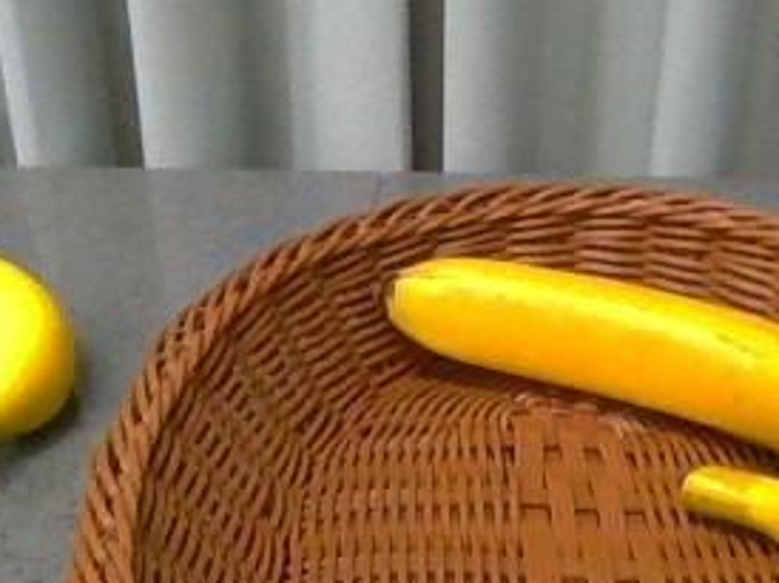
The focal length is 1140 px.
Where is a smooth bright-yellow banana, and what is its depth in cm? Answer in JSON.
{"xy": [712, 365], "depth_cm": 36.6}
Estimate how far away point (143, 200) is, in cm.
61.3
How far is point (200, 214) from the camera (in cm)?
59.6
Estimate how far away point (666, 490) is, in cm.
36.6
